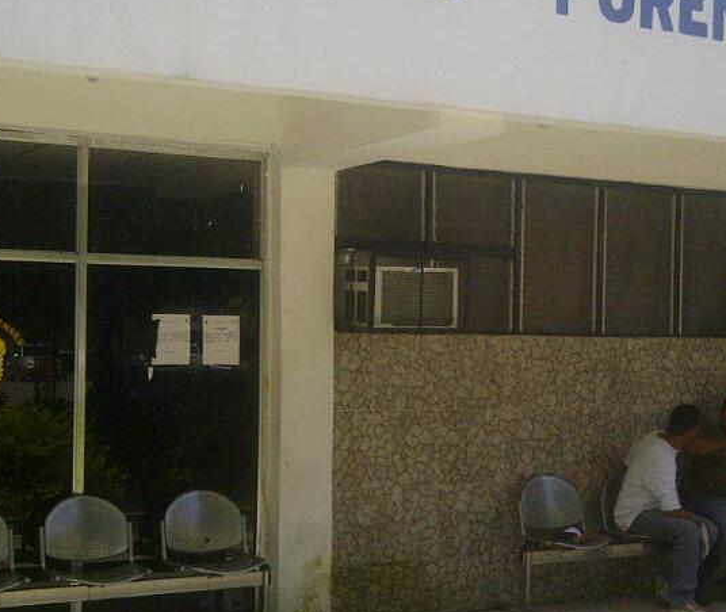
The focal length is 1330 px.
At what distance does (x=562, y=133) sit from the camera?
9110mm

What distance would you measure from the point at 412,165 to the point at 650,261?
2.11 m

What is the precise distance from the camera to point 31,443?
7567 millimetres

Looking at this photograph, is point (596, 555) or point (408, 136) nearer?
point (408, 136)

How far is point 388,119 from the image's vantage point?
6906mm

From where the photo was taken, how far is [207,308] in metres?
8.03

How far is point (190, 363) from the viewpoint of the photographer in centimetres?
797

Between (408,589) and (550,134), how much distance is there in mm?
3206

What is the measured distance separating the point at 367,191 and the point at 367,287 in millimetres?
645

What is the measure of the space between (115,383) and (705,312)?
4.52 meters

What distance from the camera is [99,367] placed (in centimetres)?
771

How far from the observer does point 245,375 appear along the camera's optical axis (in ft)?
26.7

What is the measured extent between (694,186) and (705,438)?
1.87 meters

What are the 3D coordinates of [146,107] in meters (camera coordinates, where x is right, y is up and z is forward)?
(-1.23, 1.14, 7.72)

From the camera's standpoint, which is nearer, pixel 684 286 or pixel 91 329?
pixel 91 329

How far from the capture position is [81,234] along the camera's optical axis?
25.0ft

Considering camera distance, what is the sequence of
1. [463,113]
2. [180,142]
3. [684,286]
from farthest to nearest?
1. [684,286]
2. [180,142]
3. [463,113]

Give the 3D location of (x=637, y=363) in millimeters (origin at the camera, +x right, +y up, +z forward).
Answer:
(1965, -412, 9423)

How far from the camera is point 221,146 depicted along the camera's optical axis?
800cm

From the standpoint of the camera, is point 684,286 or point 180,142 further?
point 684,286

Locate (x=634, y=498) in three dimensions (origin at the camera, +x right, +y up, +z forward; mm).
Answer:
(1830, -1301, 8850)

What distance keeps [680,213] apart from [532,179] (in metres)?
1.38

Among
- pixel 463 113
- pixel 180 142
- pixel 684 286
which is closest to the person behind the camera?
pixel 463 113
